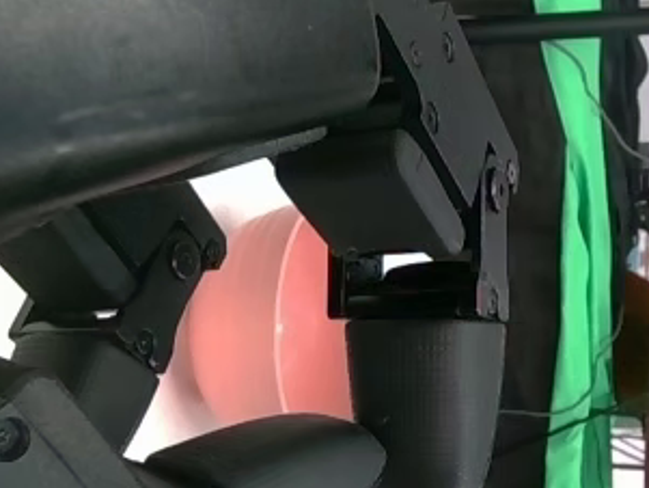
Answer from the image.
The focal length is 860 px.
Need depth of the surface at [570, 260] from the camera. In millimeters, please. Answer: About 936 millimeters.
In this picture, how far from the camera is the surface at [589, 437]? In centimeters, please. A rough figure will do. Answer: About 105 centimeters.
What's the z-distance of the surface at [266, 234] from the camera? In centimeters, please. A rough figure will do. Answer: About 37 centimeters.
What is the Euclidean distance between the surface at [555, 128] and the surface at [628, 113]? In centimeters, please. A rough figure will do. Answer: About 39 centimeters.
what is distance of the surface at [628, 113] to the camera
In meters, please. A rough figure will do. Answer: About 1.22 meters.
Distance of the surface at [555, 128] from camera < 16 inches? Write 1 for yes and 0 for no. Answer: 0
